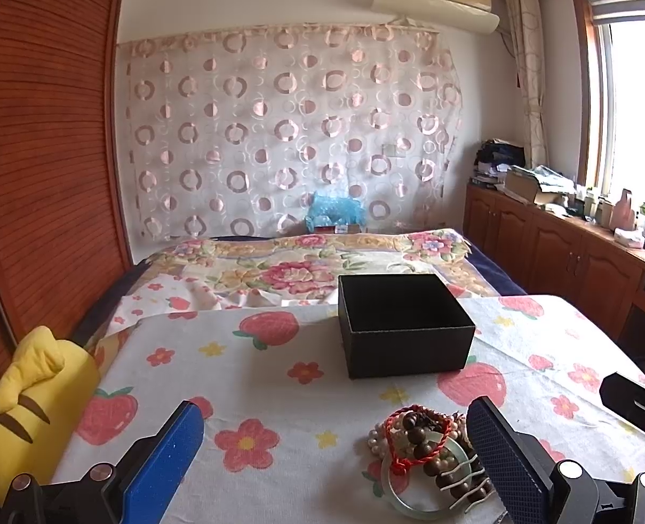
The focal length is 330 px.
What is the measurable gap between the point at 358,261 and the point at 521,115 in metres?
1.793

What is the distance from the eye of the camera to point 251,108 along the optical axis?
1.912m

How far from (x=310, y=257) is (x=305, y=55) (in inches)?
55.28

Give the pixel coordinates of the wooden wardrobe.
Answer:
(16, 160)

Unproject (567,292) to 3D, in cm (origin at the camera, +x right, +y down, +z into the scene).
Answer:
(121.0, 10.6, 129.2)

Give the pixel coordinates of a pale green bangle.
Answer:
(417,485)

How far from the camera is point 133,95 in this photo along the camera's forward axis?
5.720 ft

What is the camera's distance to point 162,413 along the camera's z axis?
262mm

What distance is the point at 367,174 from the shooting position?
2164 mm

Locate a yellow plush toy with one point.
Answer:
(30, 417)

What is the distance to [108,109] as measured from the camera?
3.237 ft

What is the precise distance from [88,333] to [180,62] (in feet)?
5.994

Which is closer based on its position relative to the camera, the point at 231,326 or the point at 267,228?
the point at 231,326

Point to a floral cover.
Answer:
(309, 266)

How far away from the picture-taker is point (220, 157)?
2.000m

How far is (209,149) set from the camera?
1969 millimetres

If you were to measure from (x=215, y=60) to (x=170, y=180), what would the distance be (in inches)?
33.86

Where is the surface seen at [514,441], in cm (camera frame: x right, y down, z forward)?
(5.3, 4.7, 6.9)

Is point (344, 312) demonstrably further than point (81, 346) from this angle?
No

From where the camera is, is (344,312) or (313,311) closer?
(344,312)

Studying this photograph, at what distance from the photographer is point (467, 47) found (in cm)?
184.1
